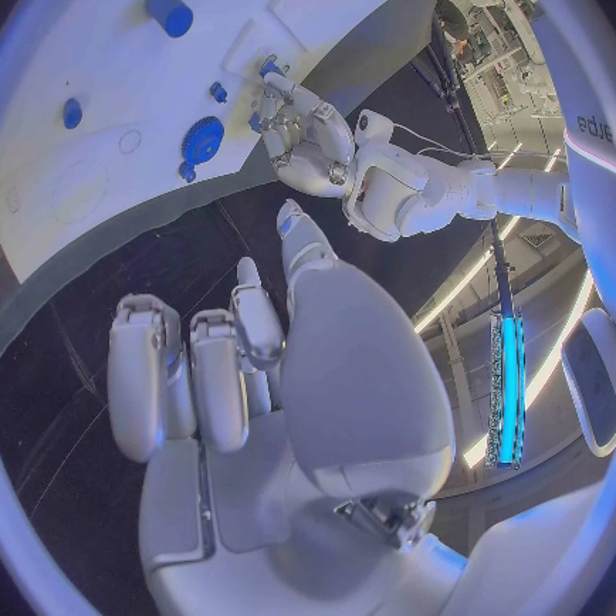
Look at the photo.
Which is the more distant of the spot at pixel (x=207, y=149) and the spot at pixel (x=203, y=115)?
The spot at pixel (x=207, y=149)

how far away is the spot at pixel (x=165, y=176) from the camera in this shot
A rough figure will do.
Around 19cm

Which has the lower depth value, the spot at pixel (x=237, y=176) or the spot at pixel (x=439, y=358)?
The spot at pixel (x=237, y=176)

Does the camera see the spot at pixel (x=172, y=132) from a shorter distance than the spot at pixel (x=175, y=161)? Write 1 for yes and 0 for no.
1

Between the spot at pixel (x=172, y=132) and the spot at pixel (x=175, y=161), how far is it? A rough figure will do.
Around 5cm

